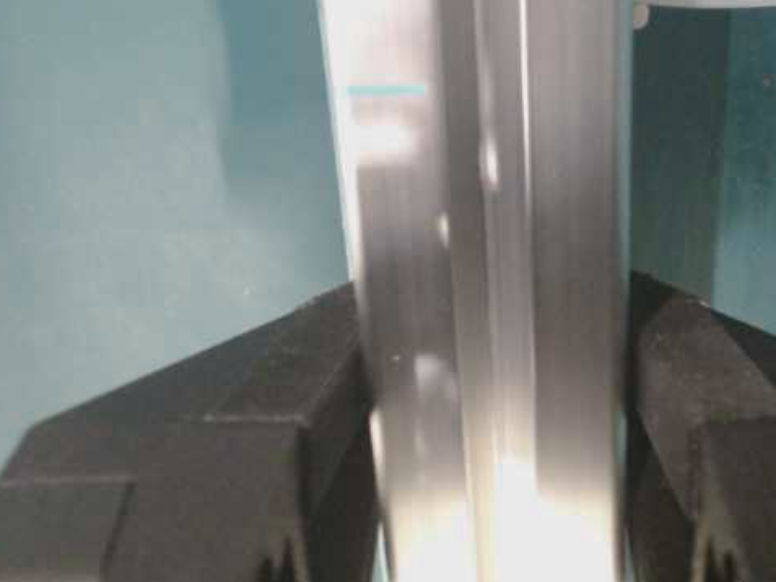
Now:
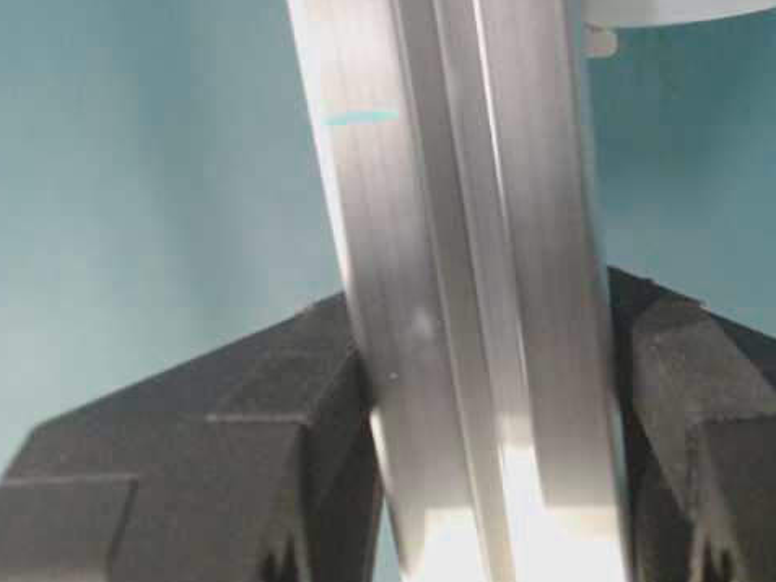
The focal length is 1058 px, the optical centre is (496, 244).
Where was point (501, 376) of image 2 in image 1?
moved
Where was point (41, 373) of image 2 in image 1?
out of view
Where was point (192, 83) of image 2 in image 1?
[29, 266]
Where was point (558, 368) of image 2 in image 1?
moved
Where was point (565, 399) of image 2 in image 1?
moved
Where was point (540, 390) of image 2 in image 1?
moved
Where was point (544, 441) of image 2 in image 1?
moved
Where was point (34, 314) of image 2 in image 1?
out of view
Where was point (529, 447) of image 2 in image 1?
moved
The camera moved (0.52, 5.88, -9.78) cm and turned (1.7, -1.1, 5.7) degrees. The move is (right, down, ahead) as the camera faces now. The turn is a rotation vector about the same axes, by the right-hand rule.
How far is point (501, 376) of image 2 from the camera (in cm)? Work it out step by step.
Match in image 1: it moved, so can't triangulate
Depth ~ 11.9 cm
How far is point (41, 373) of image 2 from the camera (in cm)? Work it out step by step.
Match in image 1: out of view, so can't triangulate
Depth ~ 30.4 cm
